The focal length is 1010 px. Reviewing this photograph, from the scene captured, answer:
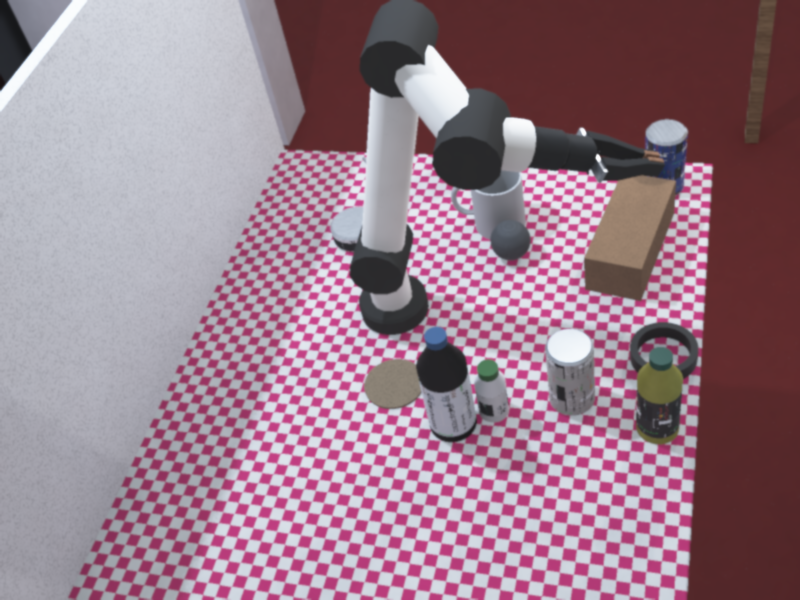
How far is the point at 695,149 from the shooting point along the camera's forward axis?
9.955 ft

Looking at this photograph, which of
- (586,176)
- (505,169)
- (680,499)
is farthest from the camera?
(586,176)

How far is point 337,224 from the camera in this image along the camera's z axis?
1.750m

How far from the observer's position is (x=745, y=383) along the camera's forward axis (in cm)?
244.1

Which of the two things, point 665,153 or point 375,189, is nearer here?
point 375,189

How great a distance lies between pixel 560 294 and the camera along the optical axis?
160.6cm

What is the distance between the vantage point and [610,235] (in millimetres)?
1574

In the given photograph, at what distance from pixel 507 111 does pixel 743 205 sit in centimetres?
182.4

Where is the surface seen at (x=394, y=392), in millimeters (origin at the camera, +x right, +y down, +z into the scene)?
(-8, 140, 1521)

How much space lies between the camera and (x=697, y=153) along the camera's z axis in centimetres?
302.1

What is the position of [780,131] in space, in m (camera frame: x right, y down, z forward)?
(1.146, -0.507, 3.028)

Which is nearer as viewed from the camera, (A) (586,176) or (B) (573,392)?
(B) (573,392)

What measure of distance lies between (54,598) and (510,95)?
95.69 inches

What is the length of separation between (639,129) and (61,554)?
91.38 inches

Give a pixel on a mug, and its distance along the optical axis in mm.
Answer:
(495, 204), 1650 mm

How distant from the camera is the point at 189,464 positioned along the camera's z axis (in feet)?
4.910

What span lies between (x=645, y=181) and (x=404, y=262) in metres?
0.437

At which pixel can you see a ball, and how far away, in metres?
(510, 240), 1.626 metres

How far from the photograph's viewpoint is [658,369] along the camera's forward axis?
1294 mm
